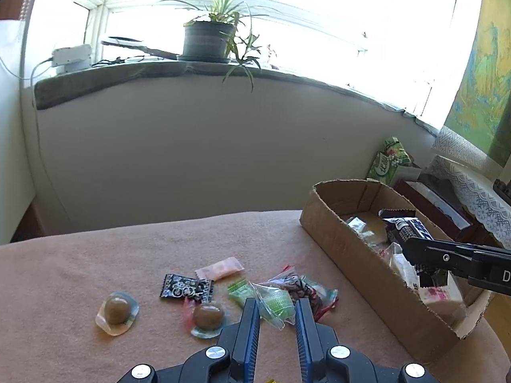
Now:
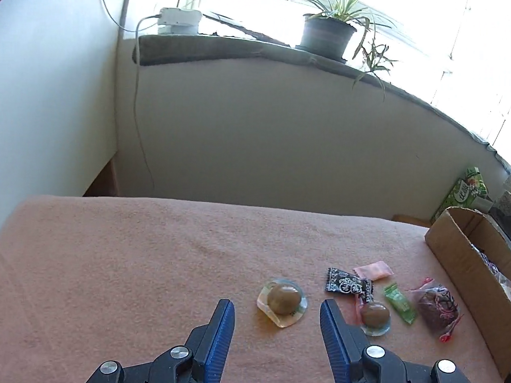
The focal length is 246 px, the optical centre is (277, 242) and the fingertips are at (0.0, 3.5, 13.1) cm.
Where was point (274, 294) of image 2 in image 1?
[107, 307]
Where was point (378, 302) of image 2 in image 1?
[215, 302]
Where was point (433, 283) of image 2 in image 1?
[289, 271]
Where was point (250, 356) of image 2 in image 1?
[90, 362]
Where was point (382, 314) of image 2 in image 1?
[213, 314]
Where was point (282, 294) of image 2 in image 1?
[113, 306]
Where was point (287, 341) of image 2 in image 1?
[119, 348]
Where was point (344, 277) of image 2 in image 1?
[177, 282]
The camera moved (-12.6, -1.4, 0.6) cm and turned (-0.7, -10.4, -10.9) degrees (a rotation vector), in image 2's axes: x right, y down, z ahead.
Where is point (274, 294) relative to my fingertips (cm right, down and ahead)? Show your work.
Match in image 1: (107, 307)
Lens distortion: too large to triangulate
Estimated depth ≈ 19.7 cm
Right of the camera = (x - centre x) × depth / focal length = (274 - 277) × 19.7 / 246 = -0.2 cm
Down from the camera = (y - centre y) × depth / focal length = (294 - 242) × 19.7 / 246 = 4.2 cm
Offset = (right, down, depth) - fingertips = (-0.2, 4.2, 19.7) - (0.0, 3.5, 13.1) = (-0.2, 0.7, 6.6) cm
Between the fingers? no
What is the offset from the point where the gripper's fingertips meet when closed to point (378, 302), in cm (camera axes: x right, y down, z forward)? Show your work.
Match in image 1: (215, 302)
Lens distortion: too large to triangulate
Estimated depth ≈ 21.2 cm
Right of the camera ≈ 9.4 cm
Down from the camera ≈ 5.6 cm
Offset = (right, down, depth) - fingertips = (9.4, 5.6, 21.2) - (0.0, 3.5, 13.1) = (9.4, 2.1, 8.1) cm
Between the fingers? no
